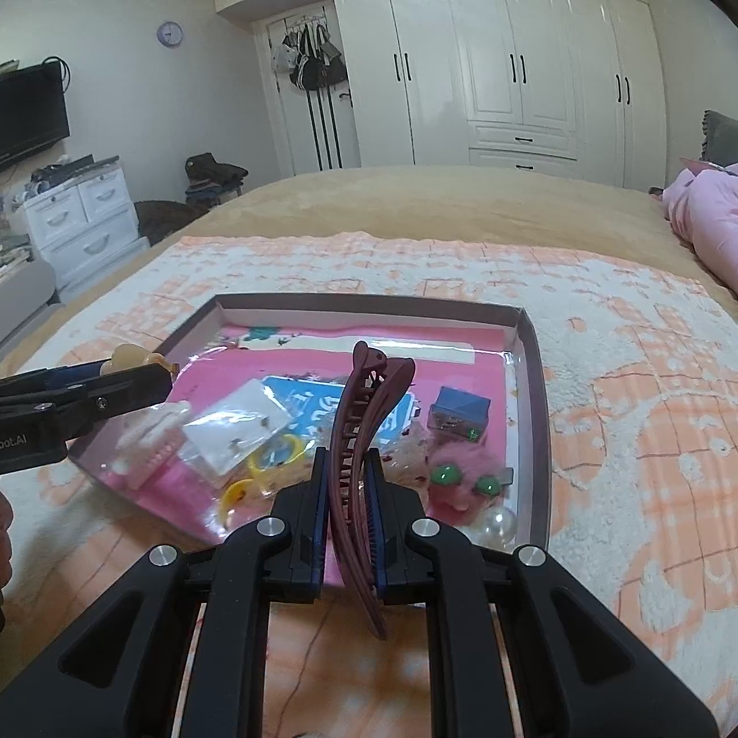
[request] Could you tell me the width of the small blue box? Tell me briefly.
[reply] It measures about 0.031 meters.
